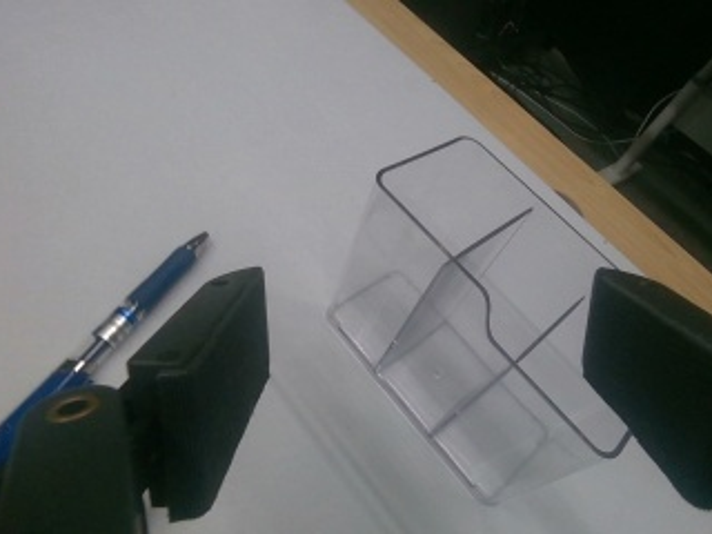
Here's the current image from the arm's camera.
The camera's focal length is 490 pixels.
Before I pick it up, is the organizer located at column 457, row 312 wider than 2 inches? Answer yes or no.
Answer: yes
